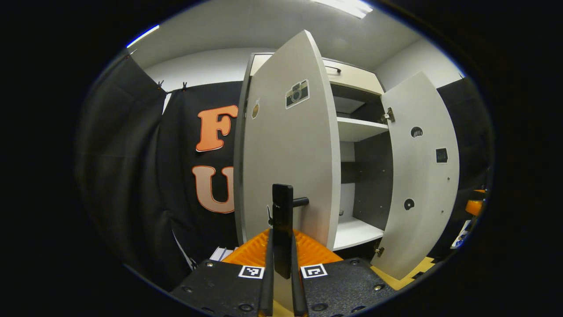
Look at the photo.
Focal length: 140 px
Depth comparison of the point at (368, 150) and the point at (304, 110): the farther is the point at (368, 150).
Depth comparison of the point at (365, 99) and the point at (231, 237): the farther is the point at (231, 237).
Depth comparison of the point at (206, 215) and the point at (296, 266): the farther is the point at (206, 215).
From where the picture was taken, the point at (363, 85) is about 15.4 inches away.
